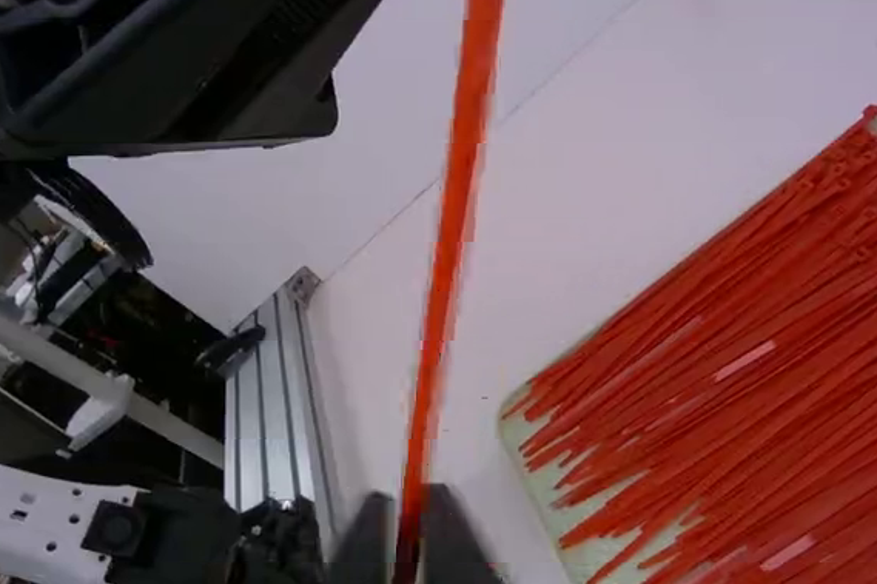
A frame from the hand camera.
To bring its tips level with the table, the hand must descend 0.299 m.
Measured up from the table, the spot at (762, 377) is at 0.000 m.
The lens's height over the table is 0.369 m.
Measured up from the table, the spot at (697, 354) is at 0.000 m.
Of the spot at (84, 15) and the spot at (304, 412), the spot at (84, 15) is higher.
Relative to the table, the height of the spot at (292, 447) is 0.036 m.
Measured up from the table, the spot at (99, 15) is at 0.374 m.
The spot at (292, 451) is 0.036 m above the table.
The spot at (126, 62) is 0.369 m above the table.
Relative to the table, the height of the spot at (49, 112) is 0.371 m.
